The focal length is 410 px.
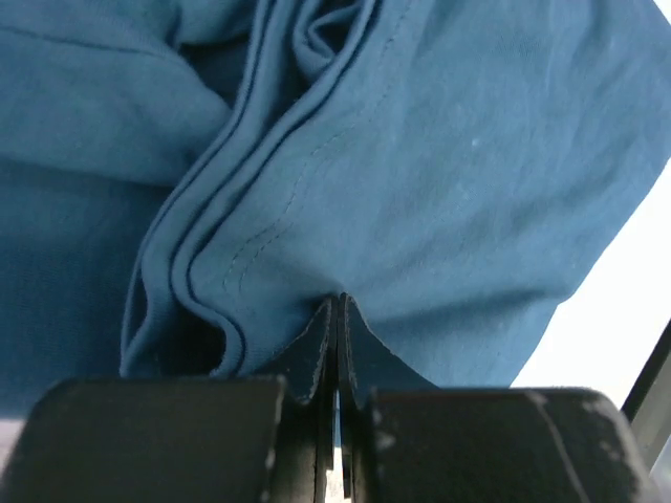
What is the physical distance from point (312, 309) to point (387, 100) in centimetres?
6.9

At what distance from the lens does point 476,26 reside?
128mm

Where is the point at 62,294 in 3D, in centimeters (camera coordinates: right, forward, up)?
(-6.8, 9.9, -1.0)

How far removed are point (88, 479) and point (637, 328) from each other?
1.275 ft

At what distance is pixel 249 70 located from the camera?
95 millimetres

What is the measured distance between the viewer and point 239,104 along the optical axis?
0.096 m

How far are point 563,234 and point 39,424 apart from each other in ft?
0.644

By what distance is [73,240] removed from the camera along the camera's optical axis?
0.097 meters

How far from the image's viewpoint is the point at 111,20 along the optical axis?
0.262 feet

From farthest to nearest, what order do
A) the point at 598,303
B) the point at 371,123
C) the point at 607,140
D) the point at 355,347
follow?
the point at 598,303, the point at 607,140, the point at 371,123, the point at 355,347

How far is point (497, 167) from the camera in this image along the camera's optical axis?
0.512 feet

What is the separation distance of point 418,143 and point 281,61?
5.5 centimetres

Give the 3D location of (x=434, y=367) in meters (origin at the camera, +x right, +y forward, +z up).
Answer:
(0.039, 0.174, -0.048)

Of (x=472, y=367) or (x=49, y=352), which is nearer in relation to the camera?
(x=49, y=352)

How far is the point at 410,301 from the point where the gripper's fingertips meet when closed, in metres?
0.031

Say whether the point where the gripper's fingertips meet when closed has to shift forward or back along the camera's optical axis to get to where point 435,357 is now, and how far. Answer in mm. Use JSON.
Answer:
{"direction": "forward", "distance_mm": 24}

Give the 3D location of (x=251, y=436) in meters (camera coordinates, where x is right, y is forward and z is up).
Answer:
(-0.007, 0.032, -0.014)

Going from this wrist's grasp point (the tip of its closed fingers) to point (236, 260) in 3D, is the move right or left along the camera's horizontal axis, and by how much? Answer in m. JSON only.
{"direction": "left", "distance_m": 0.026}

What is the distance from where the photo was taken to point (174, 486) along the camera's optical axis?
0.029 metres

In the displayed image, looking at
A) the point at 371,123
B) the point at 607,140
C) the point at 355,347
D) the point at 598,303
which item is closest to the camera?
the point at 355,347

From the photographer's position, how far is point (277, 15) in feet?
0.311

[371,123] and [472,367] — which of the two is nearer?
[371,123]

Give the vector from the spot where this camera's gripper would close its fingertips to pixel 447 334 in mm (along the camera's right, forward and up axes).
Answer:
(46, 25, -16)

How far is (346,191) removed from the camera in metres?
0.125

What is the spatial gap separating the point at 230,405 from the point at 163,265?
0.073 meters

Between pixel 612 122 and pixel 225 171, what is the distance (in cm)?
16.8

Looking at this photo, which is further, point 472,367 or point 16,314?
point 472,367
